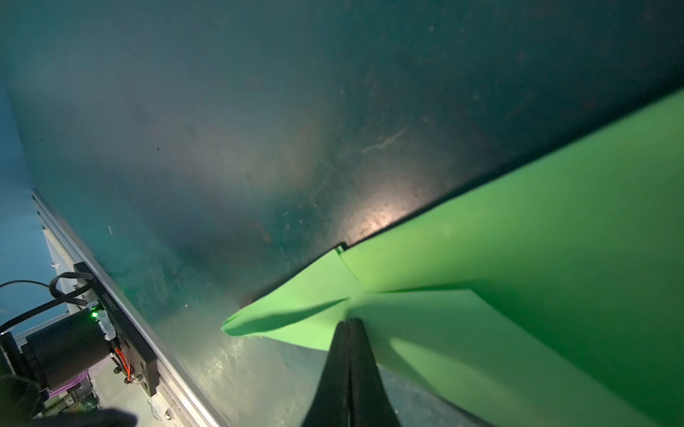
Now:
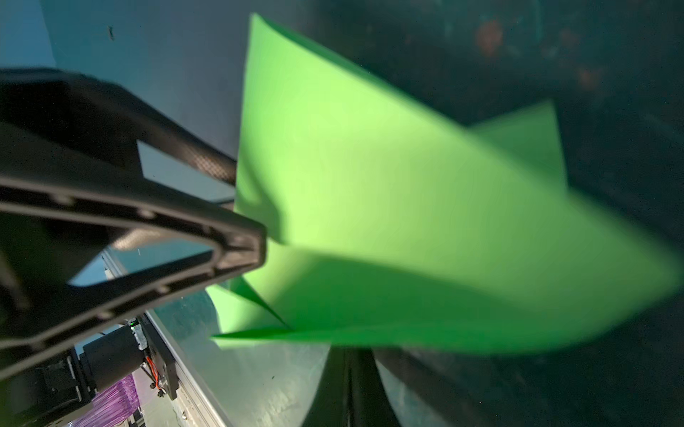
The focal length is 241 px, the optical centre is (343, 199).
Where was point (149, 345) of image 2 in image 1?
[119, 335]
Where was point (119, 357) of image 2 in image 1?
[78, 350]
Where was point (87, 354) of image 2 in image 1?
[34, 347]
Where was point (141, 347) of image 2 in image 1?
[108, 337]
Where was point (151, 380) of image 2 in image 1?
[116, 366]
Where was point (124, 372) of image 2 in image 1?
[84, 366]
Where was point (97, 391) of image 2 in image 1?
[50, 389]
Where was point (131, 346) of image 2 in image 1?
[97, 336]
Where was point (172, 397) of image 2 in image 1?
[150, 393]
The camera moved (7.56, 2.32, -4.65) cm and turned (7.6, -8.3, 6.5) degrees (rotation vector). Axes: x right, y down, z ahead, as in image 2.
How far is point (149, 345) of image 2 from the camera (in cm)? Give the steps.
Match in image 1: (119, 335)
Lens distortion: small, but non-square pixels can throw off triangulation
Depth: about 34.1 cm
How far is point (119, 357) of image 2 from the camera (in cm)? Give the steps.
Match in image 1: (78, 350)
Lens distortion: small, but non-square pixels can throw off triangulation
Depth: about 33.0 cm
